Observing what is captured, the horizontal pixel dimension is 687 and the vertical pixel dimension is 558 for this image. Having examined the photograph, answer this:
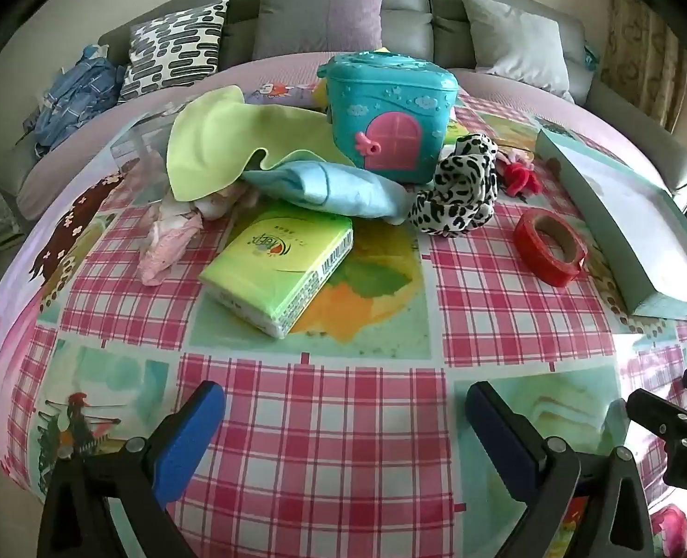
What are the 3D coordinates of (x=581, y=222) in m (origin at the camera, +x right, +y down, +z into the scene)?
(0.205, -0.055, 0.180)

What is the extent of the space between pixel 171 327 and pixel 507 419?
150mm

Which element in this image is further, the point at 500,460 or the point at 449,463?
the point at 449,463

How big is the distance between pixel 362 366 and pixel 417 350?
0.084 feet

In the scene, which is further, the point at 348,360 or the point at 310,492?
the point at 348,360

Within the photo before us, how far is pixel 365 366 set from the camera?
11.4 centimetres

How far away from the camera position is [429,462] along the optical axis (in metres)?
0.088

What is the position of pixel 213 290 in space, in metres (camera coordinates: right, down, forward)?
(-0.059, 0.004, 0.120)

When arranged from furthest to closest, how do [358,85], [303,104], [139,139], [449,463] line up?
[303,104], [139,139], [358,85], [449,463]

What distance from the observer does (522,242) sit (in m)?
0.150

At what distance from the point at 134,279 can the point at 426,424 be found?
0.590ft

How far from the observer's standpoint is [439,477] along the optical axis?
0.277ft

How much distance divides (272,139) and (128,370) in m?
0.176

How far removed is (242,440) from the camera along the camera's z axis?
94 mm

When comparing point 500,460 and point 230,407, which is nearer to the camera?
point 500,460

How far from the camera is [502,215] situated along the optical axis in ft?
0.583

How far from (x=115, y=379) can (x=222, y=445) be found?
2.86 inches

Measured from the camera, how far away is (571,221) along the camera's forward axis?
7.05 inches

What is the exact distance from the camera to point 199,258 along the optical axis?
0.501 ft

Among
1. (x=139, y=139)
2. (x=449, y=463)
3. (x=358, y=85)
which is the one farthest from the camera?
(x=139, y=139)

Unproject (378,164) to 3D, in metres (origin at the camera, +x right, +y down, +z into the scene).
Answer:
(0.023, -0.077, 0.178)

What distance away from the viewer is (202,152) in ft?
0.500

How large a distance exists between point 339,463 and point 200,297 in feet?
0.344
